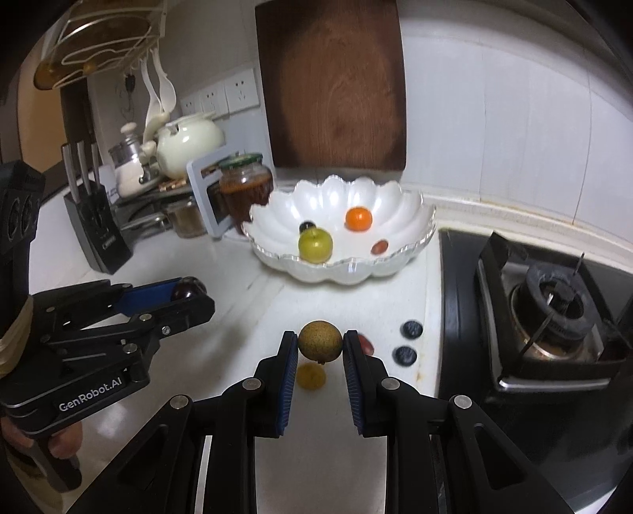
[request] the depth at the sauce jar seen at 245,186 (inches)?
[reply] 15.0in
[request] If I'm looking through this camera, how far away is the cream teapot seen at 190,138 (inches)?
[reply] 14.8in
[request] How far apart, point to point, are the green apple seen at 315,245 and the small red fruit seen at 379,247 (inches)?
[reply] 3.7in
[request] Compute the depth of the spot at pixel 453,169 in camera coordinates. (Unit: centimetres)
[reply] 37.2cm
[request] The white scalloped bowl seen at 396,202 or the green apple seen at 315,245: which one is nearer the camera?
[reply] the green apple
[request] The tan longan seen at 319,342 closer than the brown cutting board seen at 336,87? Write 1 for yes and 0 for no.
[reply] 1
